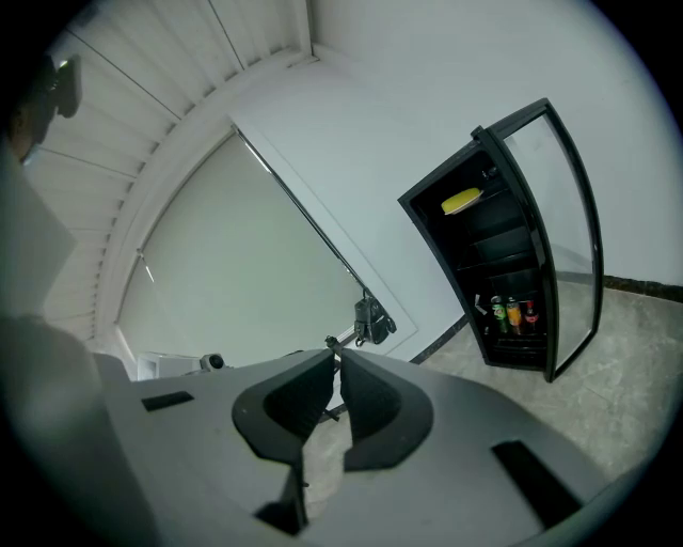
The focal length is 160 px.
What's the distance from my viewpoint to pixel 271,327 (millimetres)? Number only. 1203
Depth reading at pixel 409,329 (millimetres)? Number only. 1086
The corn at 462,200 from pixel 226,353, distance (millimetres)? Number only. 1931
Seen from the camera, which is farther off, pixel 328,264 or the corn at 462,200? pixel 328,264
